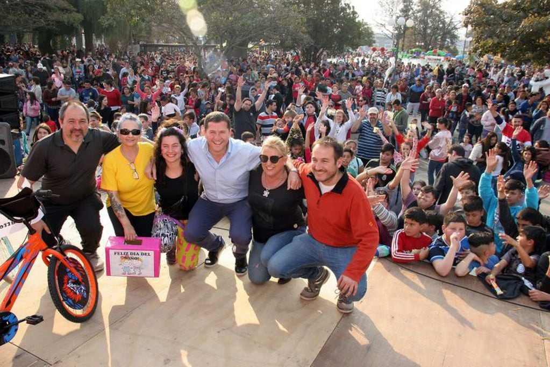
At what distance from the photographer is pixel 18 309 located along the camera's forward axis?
11.8ft

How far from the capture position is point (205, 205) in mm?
4129

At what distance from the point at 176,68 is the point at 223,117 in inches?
806

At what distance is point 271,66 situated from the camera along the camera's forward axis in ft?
83.6

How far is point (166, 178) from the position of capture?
407 cm

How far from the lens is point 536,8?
12086 millimetres

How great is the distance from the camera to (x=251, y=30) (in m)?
21.6

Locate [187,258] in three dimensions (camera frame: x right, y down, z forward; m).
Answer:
(-0.86, 0.73, 4.19)

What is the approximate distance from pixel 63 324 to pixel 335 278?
2.34 m

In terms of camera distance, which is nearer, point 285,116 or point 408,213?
point 408,213

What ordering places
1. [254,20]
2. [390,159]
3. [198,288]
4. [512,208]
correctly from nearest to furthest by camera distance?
[198,288], [512,208], [390,159], [254,20]

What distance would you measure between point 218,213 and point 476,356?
246 cm

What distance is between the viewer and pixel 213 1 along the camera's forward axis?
20562 mm

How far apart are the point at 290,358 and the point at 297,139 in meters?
3.96

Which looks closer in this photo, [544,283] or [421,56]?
[544,283]

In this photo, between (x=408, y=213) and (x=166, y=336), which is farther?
(x=408, y=213)

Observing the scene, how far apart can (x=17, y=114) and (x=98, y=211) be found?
499cm

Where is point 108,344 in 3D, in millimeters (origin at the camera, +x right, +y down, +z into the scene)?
(-1241, 1199, 3199)

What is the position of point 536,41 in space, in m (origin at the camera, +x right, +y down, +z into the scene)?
(7.28, -3.94, 11.95)

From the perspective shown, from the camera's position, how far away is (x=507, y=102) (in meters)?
13.5

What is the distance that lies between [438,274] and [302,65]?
25.3 metres

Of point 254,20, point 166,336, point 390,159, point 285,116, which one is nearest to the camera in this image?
point 166,336

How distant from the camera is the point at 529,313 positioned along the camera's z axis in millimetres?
3750
